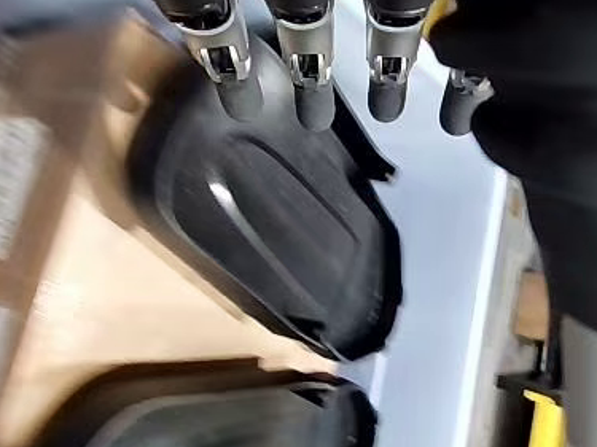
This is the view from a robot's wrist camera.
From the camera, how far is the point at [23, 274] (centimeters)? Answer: around 25.2 cm
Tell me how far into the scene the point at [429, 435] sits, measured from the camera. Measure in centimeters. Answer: around 42.8 cm
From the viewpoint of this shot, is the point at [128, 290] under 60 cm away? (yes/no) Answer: yes
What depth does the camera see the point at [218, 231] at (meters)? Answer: around 0.305 m
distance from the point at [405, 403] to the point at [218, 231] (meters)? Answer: around 0.252 m
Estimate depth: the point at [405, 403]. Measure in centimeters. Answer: around 44.1 cm
